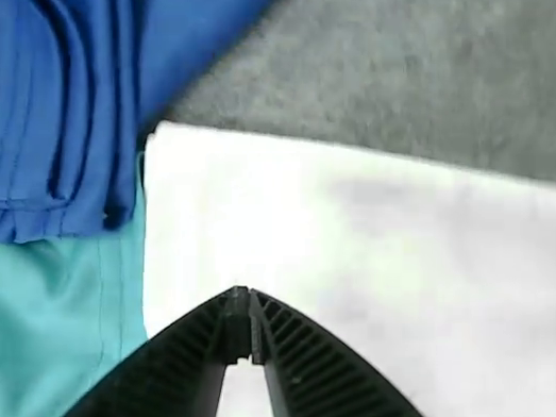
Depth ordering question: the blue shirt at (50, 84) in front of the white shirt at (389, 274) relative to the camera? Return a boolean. True
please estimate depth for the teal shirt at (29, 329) About 173 millimeters.
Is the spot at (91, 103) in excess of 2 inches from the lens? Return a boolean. True
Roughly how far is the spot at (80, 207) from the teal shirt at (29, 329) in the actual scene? About 61 millimeters.
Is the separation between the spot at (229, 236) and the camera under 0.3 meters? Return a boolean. True
